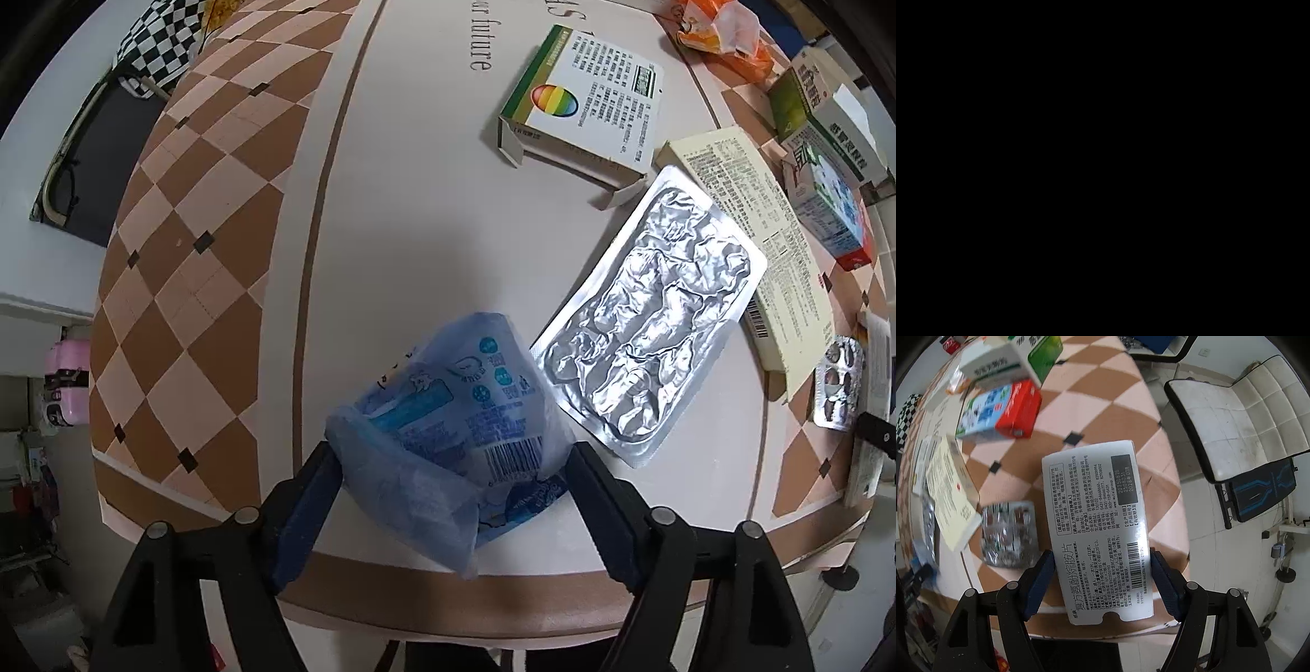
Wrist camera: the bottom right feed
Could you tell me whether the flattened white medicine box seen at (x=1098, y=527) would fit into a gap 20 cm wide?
yes
